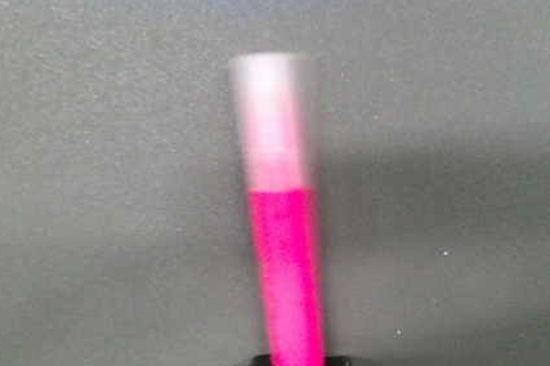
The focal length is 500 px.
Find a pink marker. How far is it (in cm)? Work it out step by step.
Location: (269, 85)
Edge pixels: (261, 278), (317, 270)
Size in pixels = sqrt((317 - 261)^2 + (278 - 270)^2) = 57 px
Physical size: about 1.6 cm
Depth = focal length * physical size / size in pixels = 500 * 1.6 / 57 = 14.0 cm
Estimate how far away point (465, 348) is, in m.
0.16
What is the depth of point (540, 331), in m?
0.16
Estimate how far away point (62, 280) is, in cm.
15.1
